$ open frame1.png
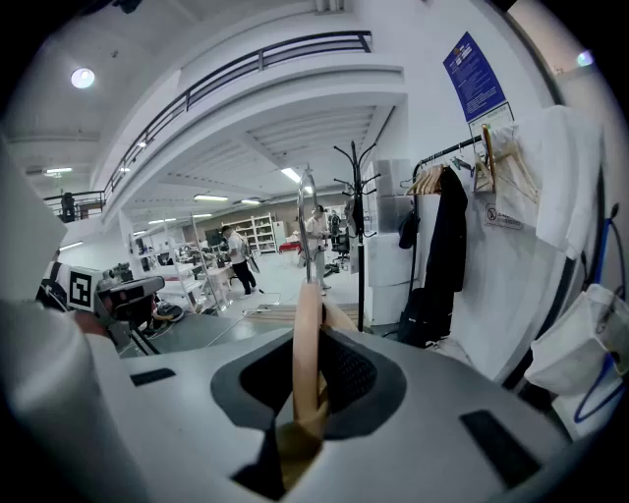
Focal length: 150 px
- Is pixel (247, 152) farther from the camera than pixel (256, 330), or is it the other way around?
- pixel (247, 152)
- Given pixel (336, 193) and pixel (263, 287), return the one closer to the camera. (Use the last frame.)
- pixel (263, 287)
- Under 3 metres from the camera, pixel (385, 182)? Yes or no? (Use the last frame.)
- yes
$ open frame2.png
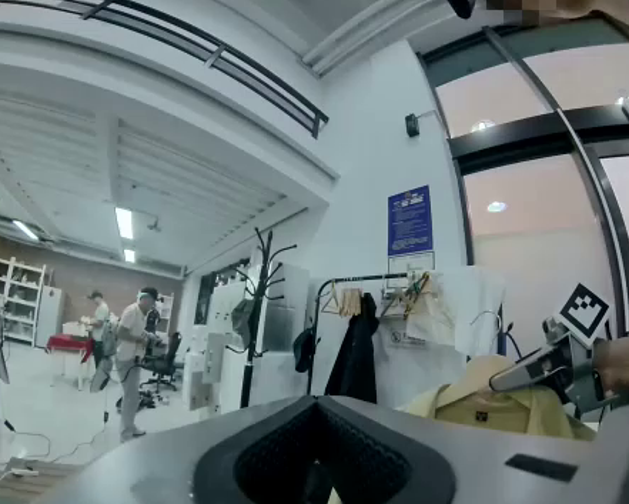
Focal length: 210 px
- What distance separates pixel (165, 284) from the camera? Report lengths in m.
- 4.5 metres
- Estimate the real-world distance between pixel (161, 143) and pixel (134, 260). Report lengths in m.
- 3.7 metres
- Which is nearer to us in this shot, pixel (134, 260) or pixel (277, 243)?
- pixel (277, 243)
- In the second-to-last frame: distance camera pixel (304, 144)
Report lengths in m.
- 2.4 metres
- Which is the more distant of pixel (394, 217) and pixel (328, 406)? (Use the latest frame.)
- pixel (394, 217)
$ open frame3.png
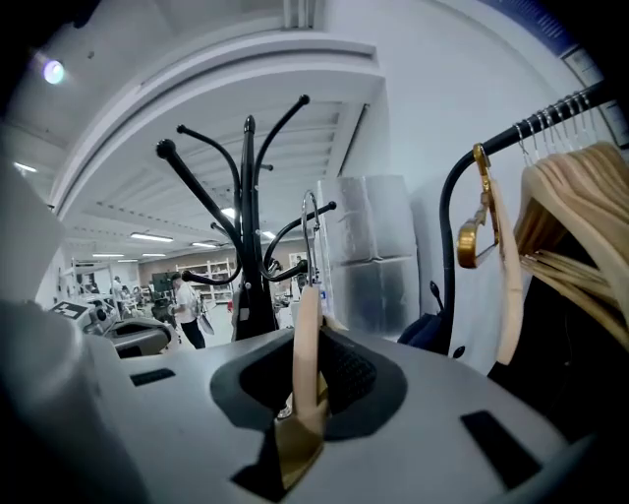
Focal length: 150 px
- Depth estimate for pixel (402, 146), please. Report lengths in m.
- 0.6 metres
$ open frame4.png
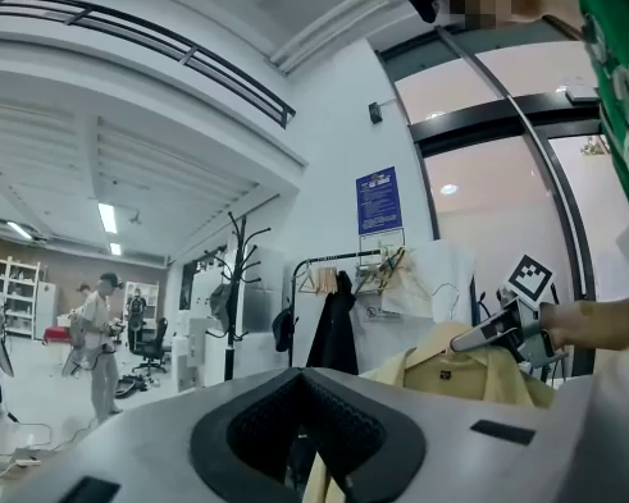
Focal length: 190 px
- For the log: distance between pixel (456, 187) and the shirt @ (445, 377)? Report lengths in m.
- 1.5 metres
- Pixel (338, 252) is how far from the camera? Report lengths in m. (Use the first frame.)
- 4.5 metres
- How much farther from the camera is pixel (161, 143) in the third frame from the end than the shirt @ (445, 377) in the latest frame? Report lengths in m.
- 1.4 metres
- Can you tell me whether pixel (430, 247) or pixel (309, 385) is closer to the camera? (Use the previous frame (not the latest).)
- pixel (309, 385)
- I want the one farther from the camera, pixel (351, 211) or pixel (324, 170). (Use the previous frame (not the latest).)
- pixel (324, 170)
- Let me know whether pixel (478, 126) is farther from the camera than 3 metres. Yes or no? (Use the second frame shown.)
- no
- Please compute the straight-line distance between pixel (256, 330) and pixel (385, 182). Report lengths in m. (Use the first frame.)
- 2.2 metres
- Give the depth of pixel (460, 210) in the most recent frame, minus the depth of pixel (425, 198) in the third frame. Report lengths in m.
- 0.7 metres
